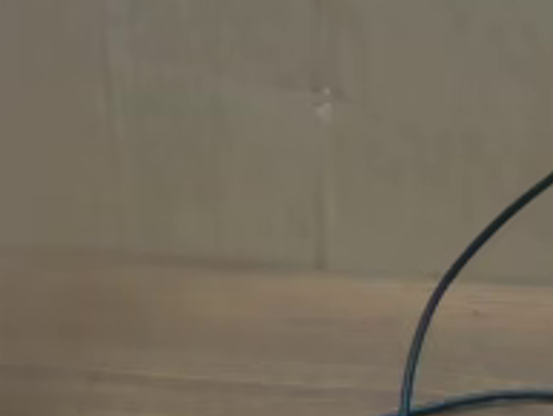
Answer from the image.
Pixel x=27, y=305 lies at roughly 63.0 centimeters from the camera.
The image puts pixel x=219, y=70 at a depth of 63.5 centimeters.
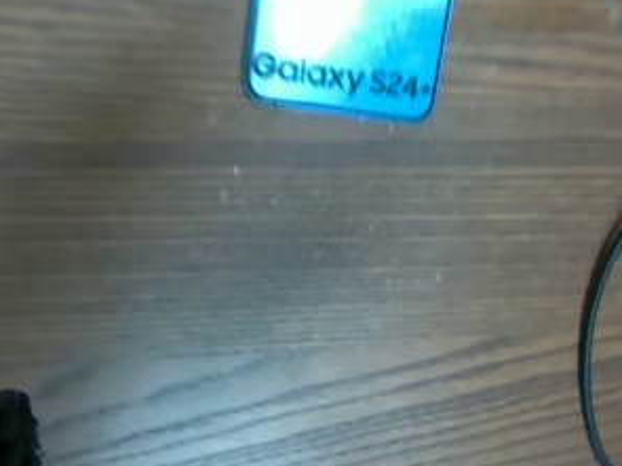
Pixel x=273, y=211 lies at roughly 28.1 centimeters from the camera.
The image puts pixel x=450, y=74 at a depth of 27.3 centimeters.
